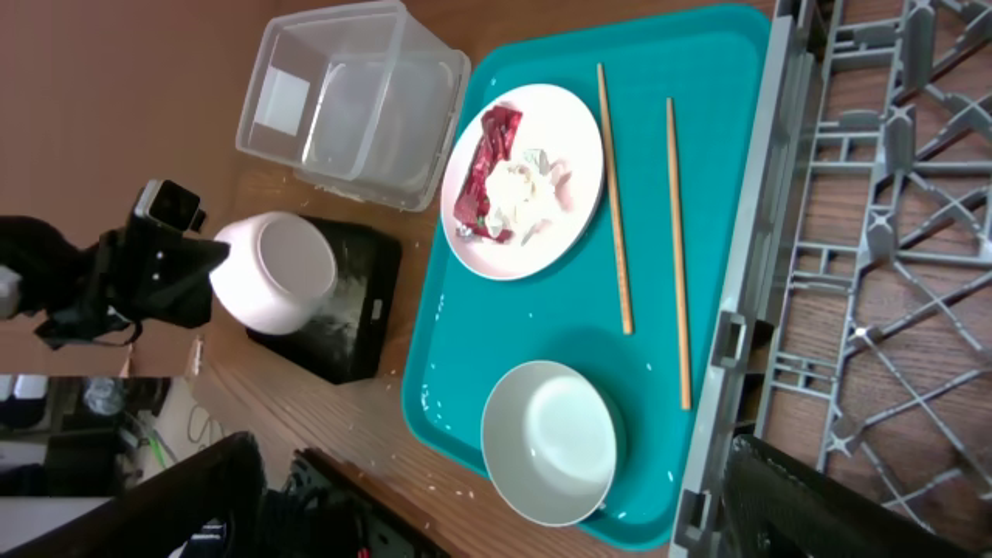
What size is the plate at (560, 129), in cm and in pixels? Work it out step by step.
Physical size ≈ 18.5 cm
Edges: (480, 275), (565, 89)
Size in pixels = sqrt((565 - 480)^2 + (275 - 89)^2) = 205 px
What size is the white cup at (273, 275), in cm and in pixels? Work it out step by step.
Physical size ≈ 10.8 cm
Edges: (273, 213), (273, 334)
Size in pixels = 334 - 213 = 121 px
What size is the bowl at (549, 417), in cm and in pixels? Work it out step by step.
Physical size ≈ 11.9 cm
Edges: (551, 361), (551, 526)
Size in pixels = 526 - 361 = 165 px
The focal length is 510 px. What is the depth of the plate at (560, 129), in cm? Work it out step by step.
Depth = focal length * physical size / size in pixels = 510 * 18.5 / 205 = 46.0 cm
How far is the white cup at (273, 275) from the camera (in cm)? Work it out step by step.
Depth = focal length * physical size / size in pixels = 510 * 10.8 / 121 = 45.5 cm
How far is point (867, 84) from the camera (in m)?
0.316
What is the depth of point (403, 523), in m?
0.507
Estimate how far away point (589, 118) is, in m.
0.427
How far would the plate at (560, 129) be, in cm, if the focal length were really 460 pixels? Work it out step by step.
Depth = focal length * physical size / size in pixels = 460 * 18.5 / 205 = 41.5 cm
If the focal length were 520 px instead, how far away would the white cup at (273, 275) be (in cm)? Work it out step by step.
Depth = focal length * physical size / size in pixels = 520 * 10.8 / 121 = 46.4 cm
